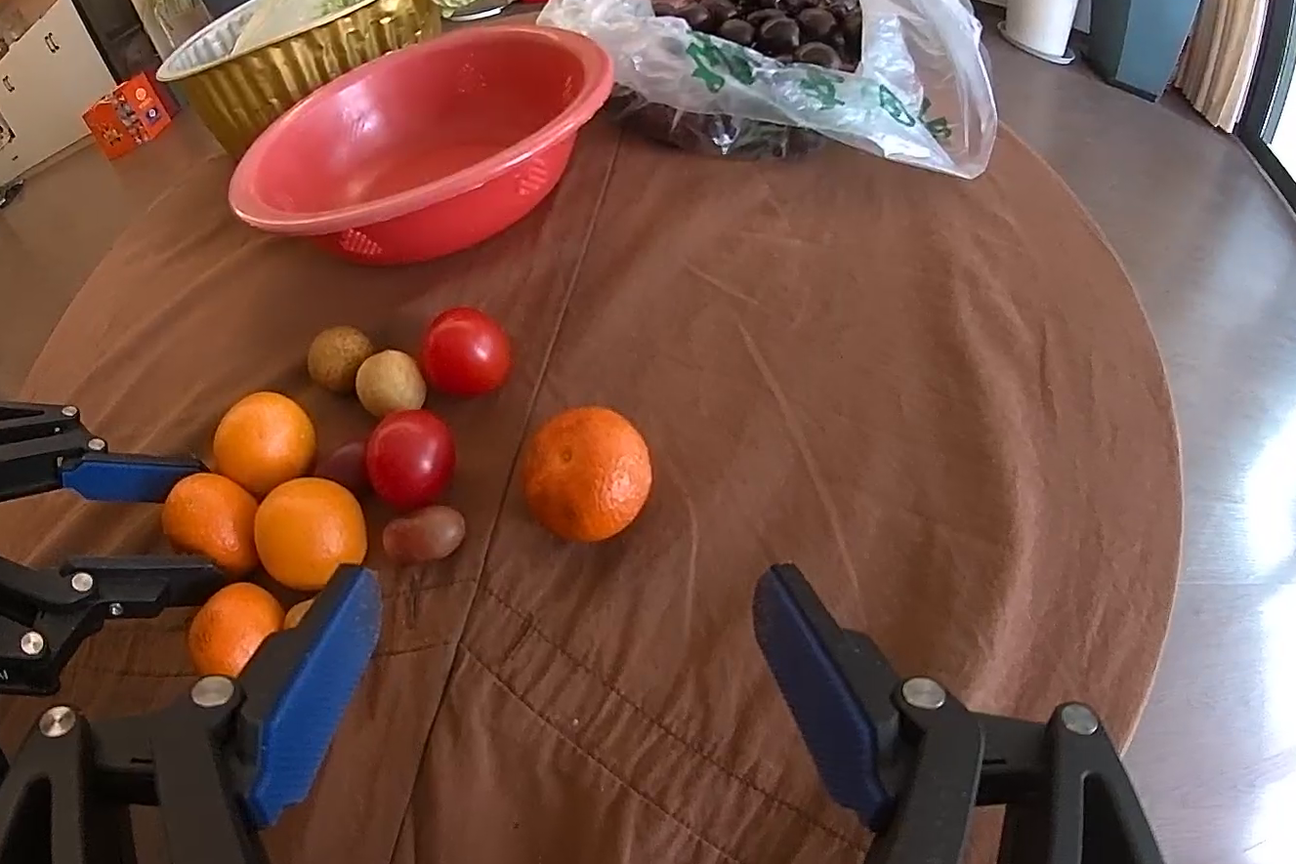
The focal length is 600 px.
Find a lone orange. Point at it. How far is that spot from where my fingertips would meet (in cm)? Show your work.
Where the fingertips would meet: pixel (568, 579), depth ≈ 12.9 cm
Lone orange: pixel (587, 473), depth ≈ 15.7 cm
Ahead = object depth − fingertip depth = 15.7 − 12.9 = 2.8 cm
Right of the fingertips ≈ 0.5 cm
Down from the fingertips ≈ -2.1 cm
Total distance = √(ahead² + right² + down²) = √(2.8² + 0.5² + (-2.1)²) = 3.5 cm
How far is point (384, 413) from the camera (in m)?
0.202
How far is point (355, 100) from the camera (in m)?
0.305
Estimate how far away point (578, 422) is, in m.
0.165
